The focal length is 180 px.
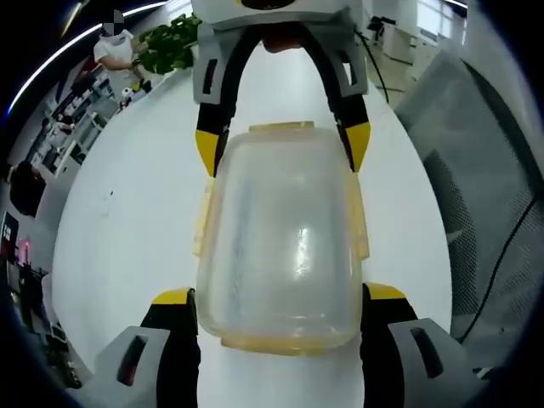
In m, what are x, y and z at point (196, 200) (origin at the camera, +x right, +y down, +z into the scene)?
(-0.106, -0.006, 0.225)

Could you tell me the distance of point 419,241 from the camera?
0.156 m

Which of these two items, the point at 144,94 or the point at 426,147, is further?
the point at 144,94

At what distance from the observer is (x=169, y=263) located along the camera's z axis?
0.190 metres

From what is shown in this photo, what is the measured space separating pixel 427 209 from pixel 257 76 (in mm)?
449

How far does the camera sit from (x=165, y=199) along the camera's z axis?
0.236 m

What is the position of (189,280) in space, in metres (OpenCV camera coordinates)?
(-0.100, 0.087, 0.178)

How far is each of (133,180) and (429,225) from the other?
496mm

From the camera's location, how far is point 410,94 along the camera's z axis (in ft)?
0.684

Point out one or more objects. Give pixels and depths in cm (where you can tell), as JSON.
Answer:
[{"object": "food container", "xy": [281, 246]}, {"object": "white desk", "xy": [127, 229], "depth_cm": 22.5}, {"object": "person", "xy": [117, 51]}, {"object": "plant", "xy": [174, 42]}]

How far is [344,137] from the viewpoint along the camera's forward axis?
12.6 cm

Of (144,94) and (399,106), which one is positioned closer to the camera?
(399,106)

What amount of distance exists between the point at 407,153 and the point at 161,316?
318 millimetres

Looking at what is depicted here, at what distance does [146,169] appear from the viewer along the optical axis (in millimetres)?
279

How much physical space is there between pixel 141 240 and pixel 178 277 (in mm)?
95

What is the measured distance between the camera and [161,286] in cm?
17.8

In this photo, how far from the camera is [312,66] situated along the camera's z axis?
360 mm

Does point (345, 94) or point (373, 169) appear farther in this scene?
point (373, 169)
